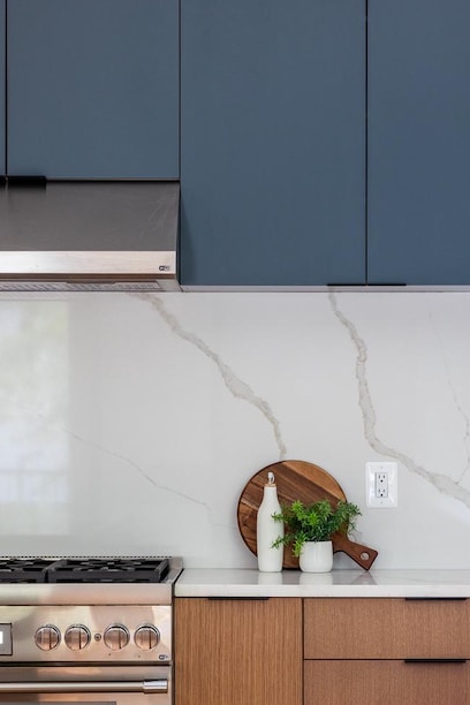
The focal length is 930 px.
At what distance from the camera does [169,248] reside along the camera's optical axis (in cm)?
241

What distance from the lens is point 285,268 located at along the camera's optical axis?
2495 millimetres

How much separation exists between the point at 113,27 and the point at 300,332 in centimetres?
99

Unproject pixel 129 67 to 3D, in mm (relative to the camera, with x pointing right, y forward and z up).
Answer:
(-279, 2552, 758)

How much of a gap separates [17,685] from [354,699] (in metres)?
0.83

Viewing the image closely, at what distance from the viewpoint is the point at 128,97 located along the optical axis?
2.55 meters

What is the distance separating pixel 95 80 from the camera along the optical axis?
255 cm

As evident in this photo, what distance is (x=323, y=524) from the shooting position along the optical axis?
8.27ft

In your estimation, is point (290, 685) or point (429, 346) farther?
point (429, 346)

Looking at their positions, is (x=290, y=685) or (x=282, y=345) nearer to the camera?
(x=290, y=685)

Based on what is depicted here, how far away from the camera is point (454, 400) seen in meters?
2.77

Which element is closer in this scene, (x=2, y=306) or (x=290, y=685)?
(x=290, y=685)

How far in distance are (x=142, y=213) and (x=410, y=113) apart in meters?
0.77

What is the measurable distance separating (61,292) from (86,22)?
75 centimetres

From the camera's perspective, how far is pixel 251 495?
8.95 feet

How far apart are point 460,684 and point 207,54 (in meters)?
1.77

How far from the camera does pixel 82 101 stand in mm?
2547

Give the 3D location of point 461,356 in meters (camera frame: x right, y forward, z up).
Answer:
(0.68, 2.78, -0.01)

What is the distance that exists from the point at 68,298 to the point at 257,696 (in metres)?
1.30

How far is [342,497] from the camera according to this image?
2716 millimetres

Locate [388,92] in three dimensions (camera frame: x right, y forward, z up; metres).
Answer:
(0.41, 2.52, 0.69)
